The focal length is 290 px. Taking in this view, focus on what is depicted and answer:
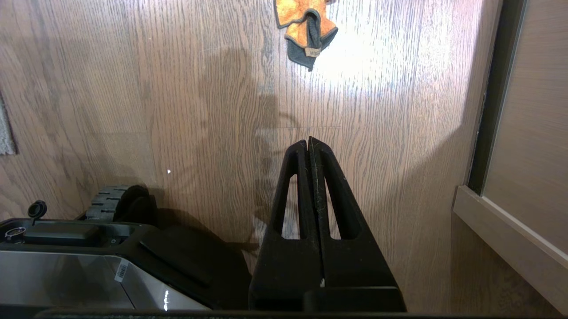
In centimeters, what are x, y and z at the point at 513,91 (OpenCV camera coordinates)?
(36.9, -10.8, 43.6)

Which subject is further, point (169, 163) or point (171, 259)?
point (169, 163)

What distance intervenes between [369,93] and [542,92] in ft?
0.803

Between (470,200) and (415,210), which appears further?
(415,210)

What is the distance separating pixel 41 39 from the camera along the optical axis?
1.654 ft

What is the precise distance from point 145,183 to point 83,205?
0.158 meters

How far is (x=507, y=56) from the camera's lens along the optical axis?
44.7 centimetres

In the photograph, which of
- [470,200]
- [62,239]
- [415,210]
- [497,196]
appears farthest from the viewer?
[415,210]

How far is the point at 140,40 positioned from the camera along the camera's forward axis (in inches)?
19.59

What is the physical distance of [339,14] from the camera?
47.5cm

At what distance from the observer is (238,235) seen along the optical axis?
61.8 cm

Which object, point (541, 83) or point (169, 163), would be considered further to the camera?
point (169, 163)

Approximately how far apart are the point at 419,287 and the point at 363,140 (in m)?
0.387

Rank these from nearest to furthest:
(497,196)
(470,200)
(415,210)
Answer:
1. (497,196)
2. (470,200)
3. (415,210)

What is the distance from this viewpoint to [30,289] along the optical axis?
36.4 cm

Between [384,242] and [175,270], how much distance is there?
43.6 cm

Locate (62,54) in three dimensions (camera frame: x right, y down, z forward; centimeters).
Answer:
(-39.7, -19.1, 51.0)

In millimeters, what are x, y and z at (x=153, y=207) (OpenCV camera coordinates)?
(-267, 101, 587)

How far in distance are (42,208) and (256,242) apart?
381 mm

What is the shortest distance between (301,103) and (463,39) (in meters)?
0.305

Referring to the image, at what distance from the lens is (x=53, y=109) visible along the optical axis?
54.4 cm

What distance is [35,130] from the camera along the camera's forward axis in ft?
1.833

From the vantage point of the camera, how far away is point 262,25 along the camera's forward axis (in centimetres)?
48.3
